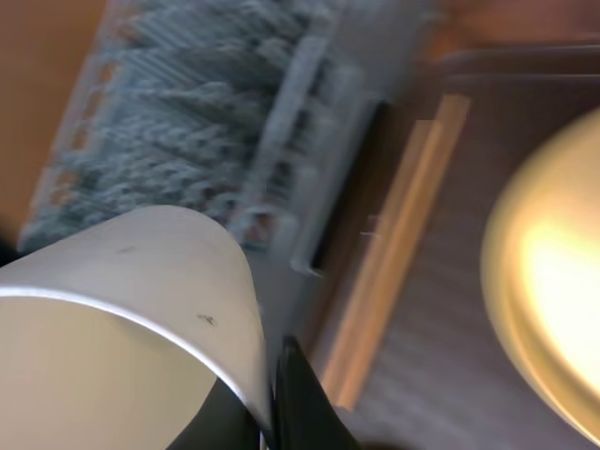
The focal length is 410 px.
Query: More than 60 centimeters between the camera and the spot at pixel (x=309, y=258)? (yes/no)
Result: no
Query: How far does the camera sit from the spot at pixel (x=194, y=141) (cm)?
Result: Somewhere near 49.5 centimeters.
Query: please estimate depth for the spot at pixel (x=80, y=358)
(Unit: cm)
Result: 11.2 centimeters or so.
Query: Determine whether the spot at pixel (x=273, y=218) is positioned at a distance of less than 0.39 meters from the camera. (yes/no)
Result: yes
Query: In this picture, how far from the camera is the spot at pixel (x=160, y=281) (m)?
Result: Roughly 0.074 meters.
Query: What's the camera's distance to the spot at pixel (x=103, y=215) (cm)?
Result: 60.8 centimeters from the camera.
